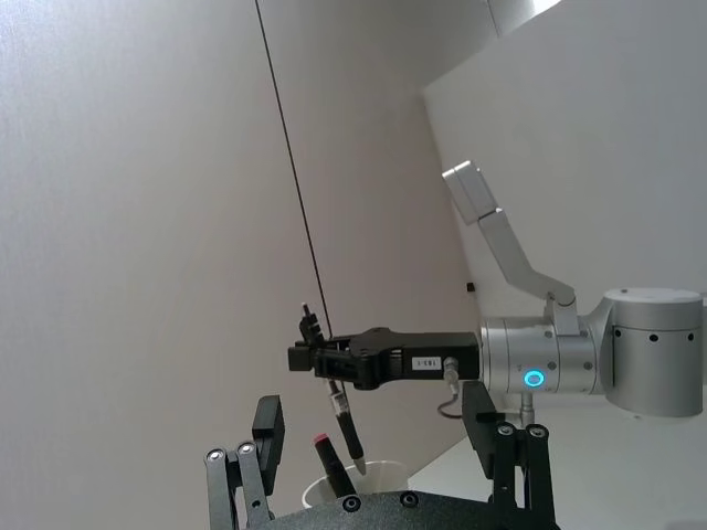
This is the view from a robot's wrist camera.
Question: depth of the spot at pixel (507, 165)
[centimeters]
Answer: ~79 centimeters

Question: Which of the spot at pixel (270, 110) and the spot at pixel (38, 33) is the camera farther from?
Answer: the spot at pixel (270, 110)

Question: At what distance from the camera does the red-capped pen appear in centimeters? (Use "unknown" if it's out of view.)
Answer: ~39 centimeters

